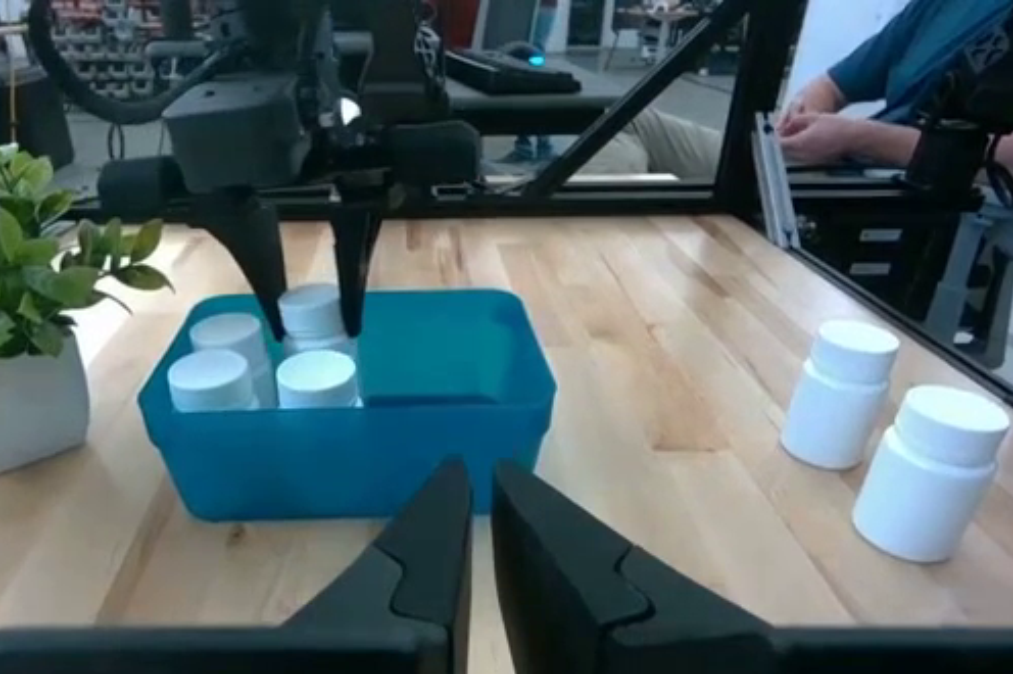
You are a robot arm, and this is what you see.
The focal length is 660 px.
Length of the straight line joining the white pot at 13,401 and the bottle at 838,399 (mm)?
420 millimeters.
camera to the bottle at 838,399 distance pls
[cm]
33.6 centimeters.
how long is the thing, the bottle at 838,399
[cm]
7.8 centimeters.
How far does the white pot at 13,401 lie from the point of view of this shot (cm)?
33.2 centimeters.
